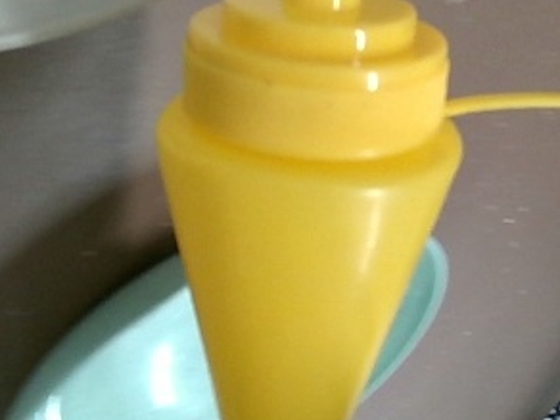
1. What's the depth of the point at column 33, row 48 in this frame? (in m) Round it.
0.18 m
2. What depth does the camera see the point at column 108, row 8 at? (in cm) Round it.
15 cm
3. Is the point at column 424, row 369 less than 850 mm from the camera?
Yes
